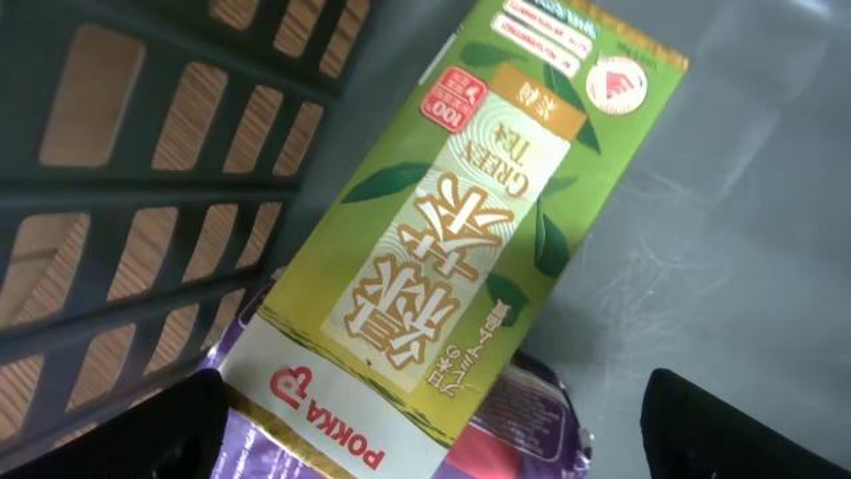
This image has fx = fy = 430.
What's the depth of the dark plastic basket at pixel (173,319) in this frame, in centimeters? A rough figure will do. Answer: about 14 centimetres
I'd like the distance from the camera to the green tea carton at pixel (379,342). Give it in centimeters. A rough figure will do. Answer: about 10 centimetres
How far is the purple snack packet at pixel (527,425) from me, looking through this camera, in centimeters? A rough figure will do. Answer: about 13 centimetres
